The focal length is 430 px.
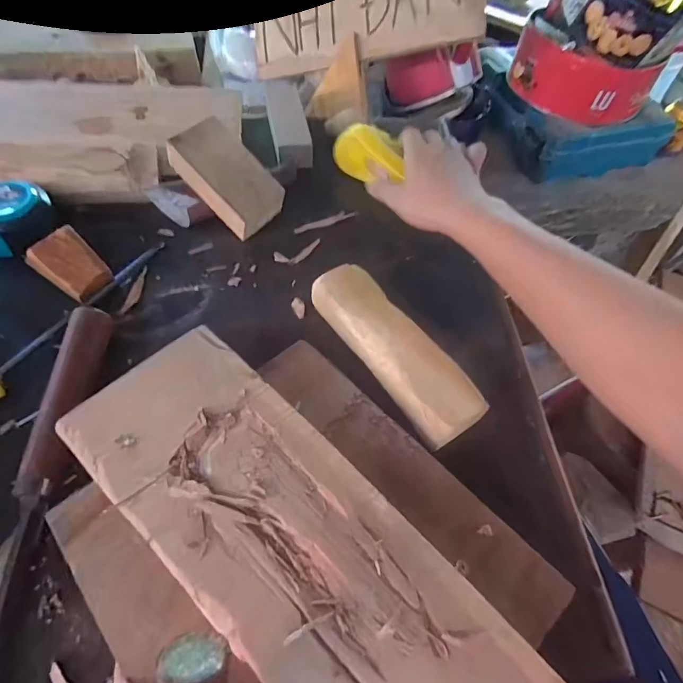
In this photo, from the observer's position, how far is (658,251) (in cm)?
98.6

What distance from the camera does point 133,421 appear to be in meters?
0.29

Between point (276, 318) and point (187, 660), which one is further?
point (276, 318)

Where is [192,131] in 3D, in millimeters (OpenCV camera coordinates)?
(-148, -209, 424)

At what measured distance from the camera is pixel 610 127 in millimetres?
728

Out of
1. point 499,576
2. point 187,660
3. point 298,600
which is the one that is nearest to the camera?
point 187,660

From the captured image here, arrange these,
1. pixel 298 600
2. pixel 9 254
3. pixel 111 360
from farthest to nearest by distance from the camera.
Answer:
pixel 9 254
pixel 111 360
pixel 298 600

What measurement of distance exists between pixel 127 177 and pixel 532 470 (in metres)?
0.48

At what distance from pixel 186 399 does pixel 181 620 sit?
0.13m

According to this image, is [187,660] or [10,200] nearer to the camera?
[187,660]

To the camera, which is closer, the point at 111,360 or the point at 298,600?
the point at 298,600

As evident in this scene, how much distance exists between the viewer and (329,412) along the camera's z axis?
1.064 feet

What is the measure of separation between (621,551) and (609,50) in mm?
721

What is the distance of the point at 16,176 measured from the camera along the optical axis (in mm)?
429

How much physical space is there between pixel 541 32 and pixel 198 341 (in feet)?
2.53

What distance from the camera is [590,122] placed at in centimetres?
71.0

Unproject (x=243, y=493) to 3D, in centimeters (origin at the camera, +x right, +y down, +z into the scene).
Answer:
(-6.1, 9.5, 26.7)

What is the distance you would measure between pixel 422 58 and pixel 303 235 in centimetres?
44.7

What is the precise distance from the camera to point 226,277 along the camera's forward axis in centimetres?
42.2

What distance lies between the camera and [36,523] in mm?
285

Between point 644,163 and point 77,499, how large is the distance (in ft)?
3.33

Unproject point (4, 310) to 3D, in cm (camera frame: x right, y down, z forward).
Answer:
(-30.8, -2.8, 39.0)

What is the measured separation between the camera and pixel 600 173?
83.6cm
